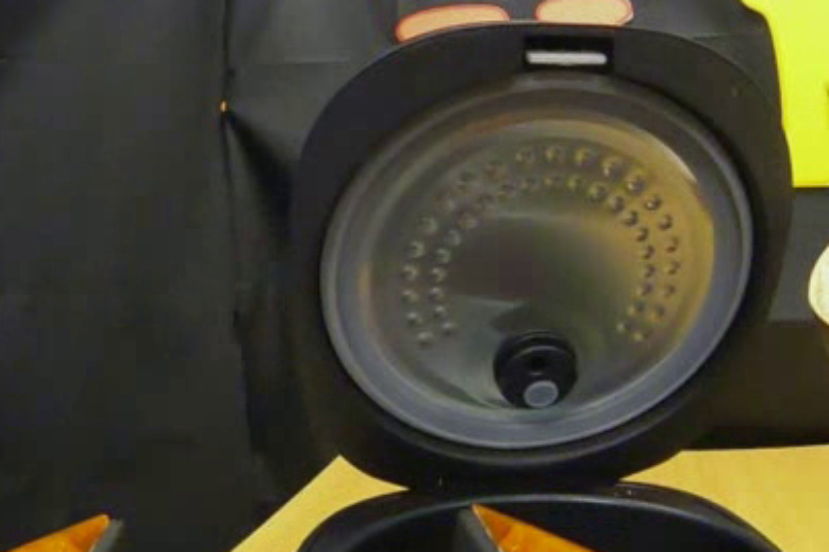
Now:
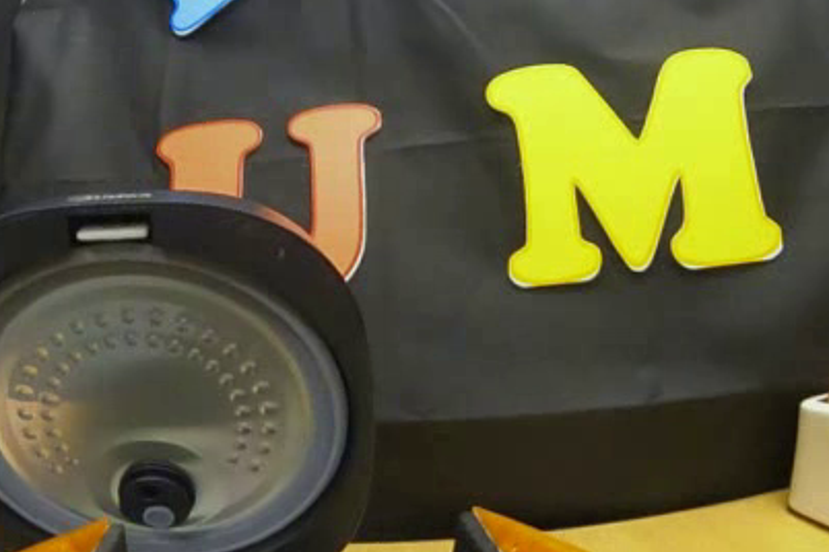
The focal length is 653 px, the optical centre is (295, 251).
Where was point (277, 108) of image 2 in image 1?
out of view
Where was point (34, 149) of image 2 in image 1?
[261, 34]
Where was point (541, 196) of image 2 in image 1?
[796, 97]
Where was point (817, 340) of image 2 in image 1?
out of view
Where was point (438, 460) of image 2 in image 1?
hidden
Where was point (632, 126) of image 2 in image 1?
out of view
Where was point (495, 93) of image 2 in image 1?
out of view
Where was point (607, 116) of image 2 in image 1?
out of view
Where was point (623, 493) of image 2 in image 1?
out of view
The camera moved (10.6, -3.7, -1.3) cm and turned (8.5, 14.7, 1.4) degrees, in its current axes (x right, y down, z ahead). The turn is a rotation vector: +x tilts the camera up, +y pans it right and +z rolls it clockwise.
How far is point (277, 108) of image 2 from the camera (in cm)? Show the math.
Match in image 1: out of view, so can't triangulate
Depth by eye ~ 84.5 cm
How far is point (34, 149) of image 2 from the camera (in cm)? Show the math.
Match in image 1: (261, 34)
Lens distortion: too large to triangulate
Depth by eye ~ 93.4 cm
